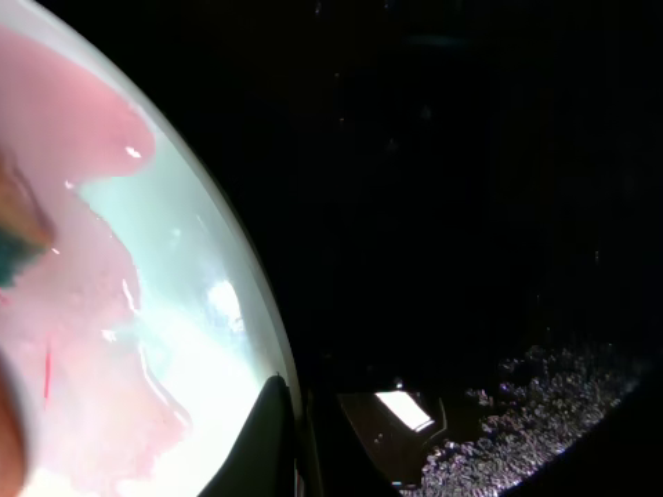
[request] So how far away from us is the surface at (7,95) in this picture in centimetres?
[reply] 8.6 centimetres
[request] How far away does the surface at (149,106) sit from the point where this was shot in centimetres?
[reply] 8.6 centimetres
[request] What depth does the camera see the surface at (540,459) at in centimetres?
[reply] 10.0 centimetres
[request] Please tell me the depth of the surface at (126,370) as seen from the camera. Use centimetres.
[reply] 10.4 centimetres
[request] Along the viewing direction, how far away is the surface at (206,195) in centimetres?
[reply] 8.9 centimetres
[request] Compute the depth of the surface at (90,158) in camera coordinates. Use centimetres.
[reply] 8.9 centimetres
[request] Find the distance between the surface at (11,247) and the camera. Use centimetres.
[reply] 9.3 centimetres
